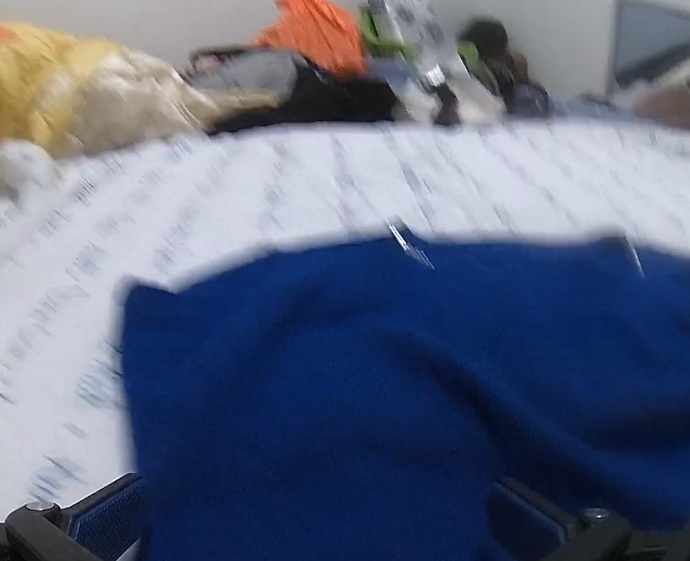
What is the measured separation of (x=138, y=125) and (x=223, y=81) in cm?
28.6

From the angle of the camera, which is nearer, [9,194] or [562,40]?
[9,194]

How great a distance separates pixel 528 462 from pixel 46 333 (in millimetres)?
270

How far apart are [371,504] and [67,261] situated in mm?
302

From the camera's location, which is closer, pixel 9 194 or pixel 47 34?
pixel 9 194

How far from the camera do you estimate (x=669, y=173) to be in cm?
60.5

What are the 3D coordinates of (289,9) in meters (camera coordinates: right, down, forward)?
(-0.162, -0.865, 1.461)

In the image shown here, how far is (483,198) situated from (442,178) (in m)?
0.06

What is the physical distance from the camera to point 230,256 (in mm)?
350

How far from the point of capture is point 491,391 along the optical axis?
0.20 metres

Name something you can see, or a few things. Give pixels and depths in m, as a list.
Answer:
- orange bag (320, 31): 1.430 m
- dark blue knit sweater (463, 380): 0.209 m

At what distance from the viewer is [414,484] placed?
0.580 feet

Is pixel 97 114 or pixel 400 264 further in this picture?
pixel 97 114

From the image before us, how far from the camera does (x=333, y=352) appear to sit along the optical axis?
0.23 meters

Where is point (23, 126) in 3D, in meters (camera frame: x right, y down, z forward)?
(-0.478, -0.256, 0.651)

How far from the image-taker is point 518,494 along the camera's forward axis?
0.12m

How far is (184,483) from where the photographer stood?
0.17m

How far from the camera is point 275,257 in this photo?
333mm
